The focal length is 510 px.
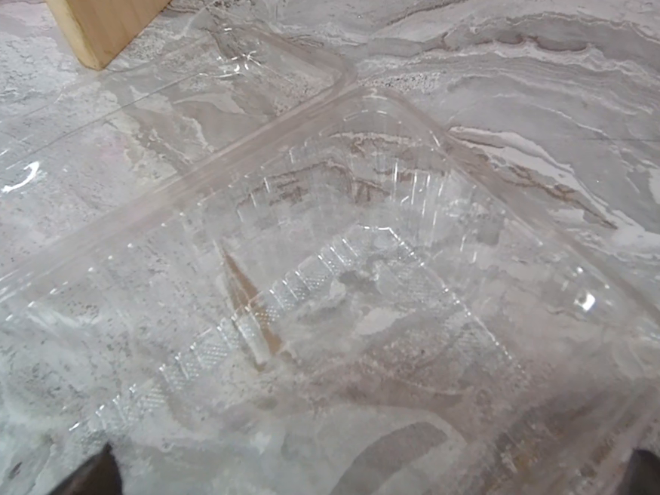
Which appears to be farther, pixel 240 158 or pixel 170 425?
pixel 240 158

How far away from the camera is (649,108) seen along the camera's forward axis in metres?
0.238

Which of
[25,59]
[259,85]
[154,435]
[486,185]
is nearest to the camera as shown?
[154,435]

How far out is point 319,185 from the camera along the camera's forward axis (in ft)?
0.754

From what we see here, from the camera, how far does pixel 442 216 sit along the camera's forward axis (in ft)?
0.707

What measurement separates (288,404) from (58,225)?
12.8cm

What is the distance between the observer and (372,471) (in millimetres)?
169

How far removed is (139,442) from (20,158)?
0.150 metres

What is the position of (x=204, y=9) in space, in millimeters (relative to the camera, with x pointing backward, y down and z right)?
(-307, -138, -77)

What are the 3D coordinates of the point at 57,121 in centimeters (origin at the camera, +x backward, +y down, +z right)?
(-26.4, -6.1, -13.8)

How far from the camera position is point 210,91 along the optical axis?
0.268 m

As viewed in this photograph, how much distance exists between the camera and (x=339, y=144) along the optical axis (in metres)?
0.241

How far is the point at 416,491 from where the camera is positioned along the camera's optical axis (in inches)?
6.47

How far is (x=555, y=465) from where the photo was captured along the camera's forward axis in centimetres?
16.4

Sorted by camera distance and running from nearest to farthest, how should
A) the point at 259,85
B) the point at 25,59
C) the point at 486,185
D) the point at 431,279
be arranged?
1. the point at 431,279
2. the point at 486,185
3. the point at 259,85
4. the point at 25,59

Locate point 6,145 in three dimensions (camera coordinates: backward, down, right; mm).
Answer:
(-258, -48, -159)

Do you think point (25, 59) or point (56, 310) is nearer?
point (56, 310)

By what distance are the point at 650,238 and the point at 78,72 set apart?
0.972ft

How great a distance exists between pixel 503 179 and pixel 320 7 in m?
0.158

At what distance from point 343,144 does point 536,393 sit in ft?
0.428

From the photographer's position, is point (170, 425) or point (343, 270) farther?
point (343, 270)

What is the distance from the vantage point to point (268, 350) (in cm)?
19.2

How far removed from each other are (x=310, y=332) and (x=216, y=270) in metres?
0.047
